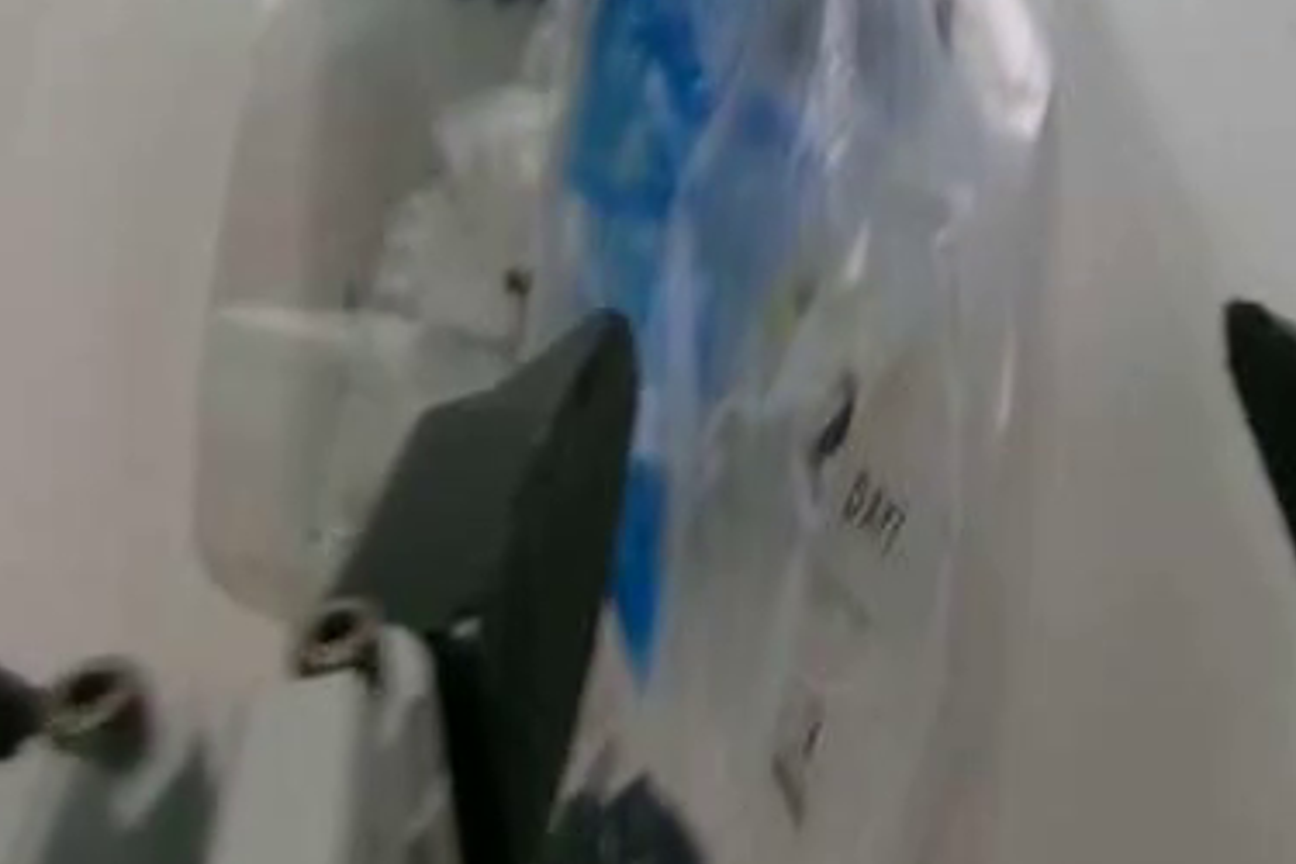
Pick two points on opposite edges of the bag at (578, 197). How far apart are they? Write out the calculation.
True size ≈ 29.0 cm
Edges: (244, 135), (1022, 279)
Size in pixels = √((1022 - 244)² + (279 - 135)²) = 791 px
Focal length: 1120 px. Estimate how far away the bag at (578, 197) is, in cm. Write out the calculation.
Depth = focal length · true size / size in pixels = 1120 · 29.0 / 791 = 41.1 cm
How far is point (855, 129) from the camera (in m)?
0.400
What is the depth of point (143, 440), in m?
0.605
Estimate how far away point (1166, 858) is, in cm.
47.0
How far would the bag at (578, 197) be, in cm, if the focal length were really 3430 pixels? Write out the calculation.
Depth = focal length · true size / size in pixels = 3430 · 29.0 / 791 = 125.8 cm
